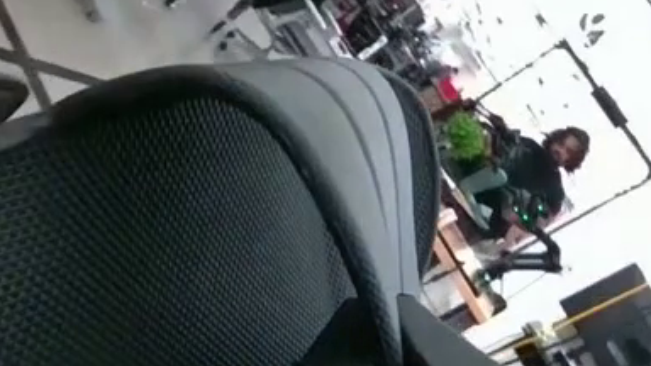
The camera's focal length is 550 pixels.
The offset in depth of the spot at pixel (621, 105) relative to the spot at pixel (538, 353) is 1.9 ft.
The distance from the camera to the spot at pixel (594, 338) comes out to 7.4 ft.
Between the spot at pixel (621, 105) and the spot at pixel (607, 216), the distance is 1.9 ft.
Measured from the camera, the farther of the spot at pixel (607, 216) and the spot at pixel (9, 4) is the spot at pixel (607, 216).
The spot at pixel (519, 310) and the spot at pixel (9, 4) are 8.7 ft apart.
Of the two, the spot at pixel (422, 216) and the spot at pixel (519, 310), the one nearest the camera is the spot at pixel (422, 216).
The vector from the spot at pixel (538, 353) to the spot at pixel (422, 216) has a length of 8.1 ft.
